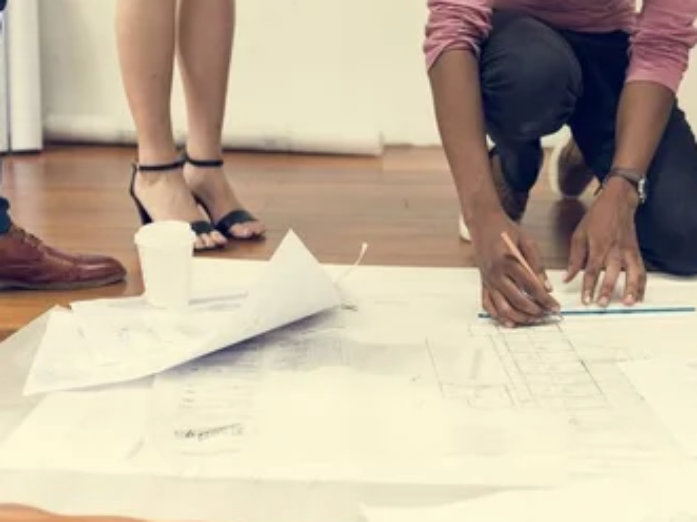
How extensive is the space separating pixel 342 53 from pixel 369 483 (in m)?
1.65

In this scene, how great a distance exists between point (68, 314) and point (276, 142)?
1187 millimetres

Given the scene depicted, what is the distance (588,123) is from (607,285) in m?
0.44

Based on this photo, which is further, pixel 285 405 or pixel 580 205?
pixel 580 205

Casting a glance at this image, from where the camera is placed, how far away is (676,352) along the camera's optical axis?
128 centimetres

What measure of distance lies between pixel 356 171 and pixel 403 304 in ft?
3.04

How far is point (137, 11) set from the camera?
1.68 meters

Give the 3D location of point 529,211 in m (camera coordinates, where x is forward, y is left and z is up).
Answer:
(2.02, -0.28, 0.08)

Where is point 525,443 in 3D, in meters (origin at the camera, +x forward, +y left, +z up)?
(1.06, -0.14, -0.15)

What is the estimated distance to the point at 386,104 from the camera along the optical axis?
256cm

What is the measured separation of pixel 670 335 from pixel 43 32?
1639 mm

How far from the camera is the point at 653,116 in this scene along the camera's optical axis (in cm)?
154

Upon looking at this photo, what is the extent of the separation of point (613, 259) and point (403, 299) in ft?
0.78

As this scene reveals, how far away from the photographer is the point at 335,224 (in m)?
1.94

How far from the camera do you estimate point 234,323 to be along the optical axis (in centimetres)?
122

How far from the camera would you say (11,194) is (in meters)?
2.11

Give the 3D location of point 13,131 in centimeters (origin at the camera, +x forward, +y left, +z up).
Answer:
(245, 62, 24)

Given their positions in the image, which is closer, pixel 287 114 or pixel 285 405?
pixel 285 405

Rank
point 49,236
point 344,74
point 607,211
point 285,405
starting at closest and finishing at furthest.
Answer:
point 285,405 → point 607,211 → point 49,236 → point 344,74

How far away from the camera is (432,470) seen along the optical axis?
1018 mm

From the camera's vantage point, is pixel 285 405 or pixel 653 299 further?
pixel 653 299

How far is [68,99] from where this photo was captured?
2.60m

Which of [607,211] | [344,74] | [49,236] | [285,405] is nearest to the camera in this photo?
[285,405]
